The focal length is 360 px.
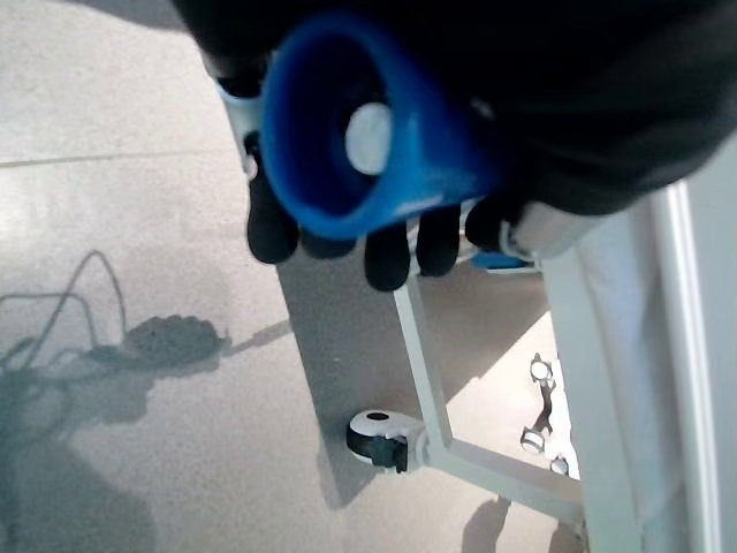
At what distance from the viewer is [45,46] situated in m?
0.423

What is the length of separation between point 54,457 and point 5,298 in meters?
0.183

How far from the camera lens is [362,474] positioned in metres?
0.661

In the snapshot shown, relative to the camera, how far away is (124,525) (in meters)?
0.434

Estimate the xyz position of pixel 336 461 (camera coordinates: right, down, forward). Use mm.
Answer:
(-68, 289, 629)

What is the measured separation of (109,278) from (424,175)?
1.673 ft

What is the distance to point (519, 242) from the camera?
0.100 metres

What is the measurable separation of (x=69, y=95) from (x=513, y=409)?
1182 mm

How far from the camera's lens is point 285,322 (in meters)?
0.587

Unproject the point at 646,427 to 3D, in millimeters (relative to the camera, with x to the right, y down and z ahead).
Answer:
(191, 94, 254)

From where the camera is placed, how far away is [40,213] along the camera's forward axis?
0.410 meters

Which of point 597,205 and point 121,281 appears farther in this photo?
point 121,281

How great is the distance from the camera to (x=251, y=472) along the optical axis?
536 millimetres

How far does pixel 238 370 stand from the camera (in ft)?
1.757

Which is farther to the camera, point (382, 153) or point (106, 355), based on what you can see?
point (106, 355)

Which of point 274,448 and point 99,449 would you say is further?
point 274,448

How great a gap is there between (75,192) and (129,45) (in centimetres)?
21.8
